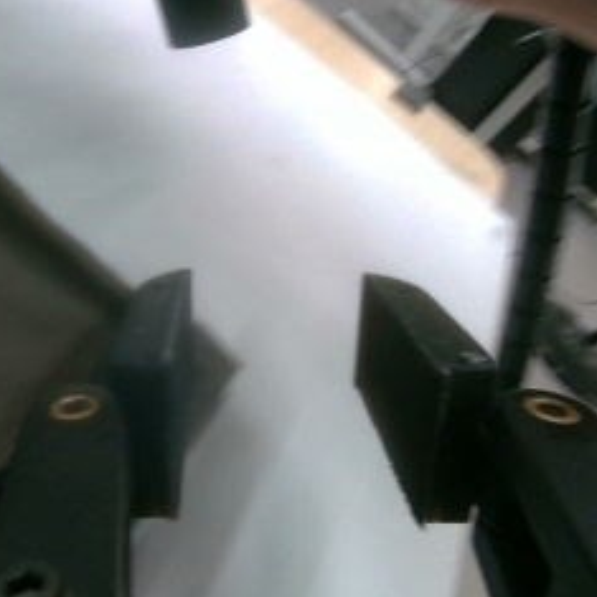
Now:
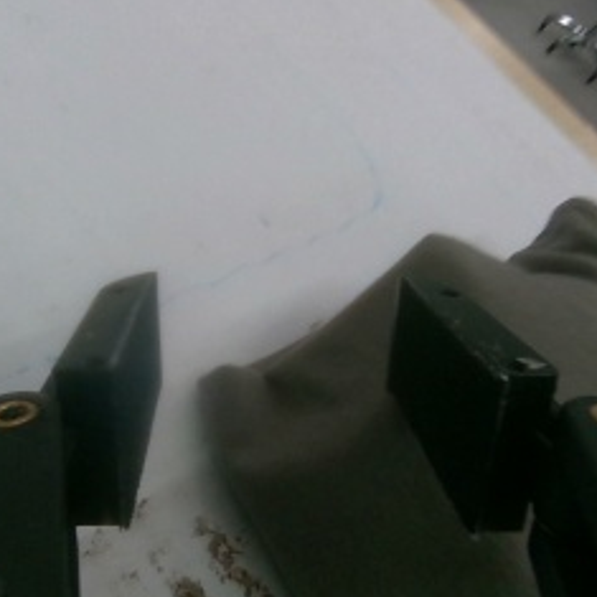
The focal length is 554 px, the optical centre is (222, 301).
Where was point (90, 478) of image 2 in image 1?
on the gripper
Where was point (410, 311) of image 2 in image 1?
on the gripper
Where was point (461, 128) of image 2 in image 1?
out of view
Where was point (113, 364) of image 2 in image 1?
on the gripper
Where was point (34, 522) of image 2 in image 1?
on the gripper
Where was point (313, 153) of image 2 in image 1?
out of view
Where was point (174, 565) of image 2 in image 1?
out of view
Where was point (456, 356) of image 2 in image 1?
on the gripper
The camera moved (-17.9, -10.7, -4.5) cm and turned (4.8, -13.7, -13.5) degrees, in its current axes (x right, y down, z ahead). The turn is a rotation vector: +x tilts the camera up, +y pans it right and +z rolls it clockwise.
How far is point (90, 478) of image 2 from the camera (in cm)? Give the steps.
In image 1: it moves with the camera, so can't triangulate
Estimated depth ~ 7.5 cm
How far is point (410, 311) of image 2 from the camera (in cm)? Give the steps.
In image 1: it moves with the camera, so can't triangulate
Estimated depth ~ 9.5 cm
